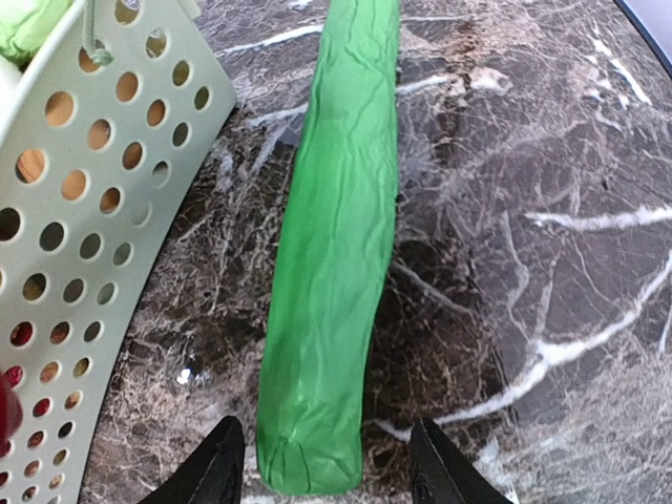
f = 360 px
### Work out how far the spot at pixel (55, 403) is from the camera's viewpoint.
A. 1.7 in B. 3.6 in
B

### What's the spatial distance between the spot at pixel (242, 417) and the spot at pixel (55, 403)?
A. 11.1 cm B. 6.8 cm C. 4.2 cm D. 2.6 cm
B

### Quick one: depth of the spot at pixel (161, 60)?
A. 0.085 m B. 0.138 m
A

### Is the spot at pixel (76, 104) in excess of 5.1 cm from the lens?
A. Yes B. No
A

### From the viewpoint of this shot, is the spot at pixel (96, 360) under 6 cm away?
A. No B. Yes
A

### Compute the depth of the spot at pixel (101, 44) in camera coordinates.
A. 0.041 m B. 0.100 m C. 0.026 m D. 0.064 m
D

